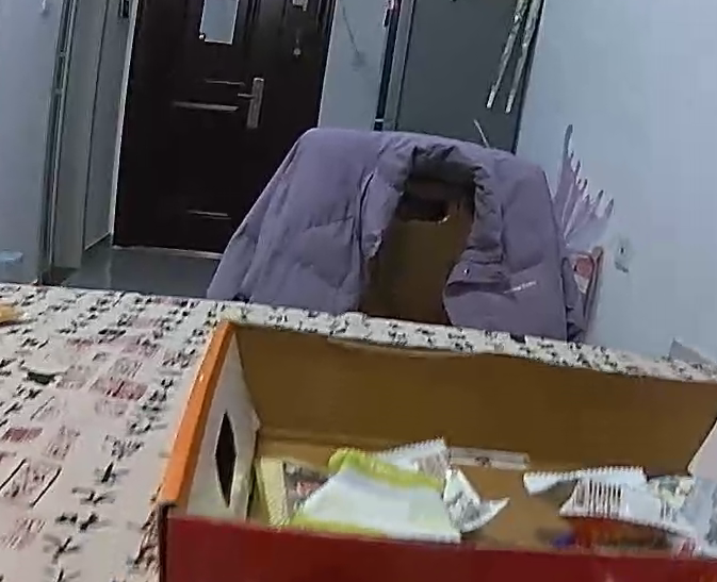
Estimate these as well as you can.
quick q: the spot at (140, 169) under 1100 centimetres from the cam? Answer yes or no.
yes
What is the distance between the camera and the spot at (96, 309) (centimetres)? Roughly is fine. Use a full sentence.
The estimated depth of the spot at (96, 309) from the camera is 70 centimetres.
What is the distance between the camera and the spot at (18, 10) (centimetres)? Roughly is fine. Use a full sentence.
Seen from the camera, the spot at (18, 10) lies at a depth of 267 centimetres.
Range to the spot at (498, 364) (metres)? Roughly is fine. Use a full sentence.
Measured from the camera, the spot at (498, 364) is 0.46 metres away.
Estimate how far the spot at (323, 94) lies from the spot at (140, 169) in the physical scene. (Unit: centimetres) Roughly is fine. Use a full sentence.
The real-world distance between the spot at (140, 169) and the spot at (323, 94) is approximately 119 centimetres.
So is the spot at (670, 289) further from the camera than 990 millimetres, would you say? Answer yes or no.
yes
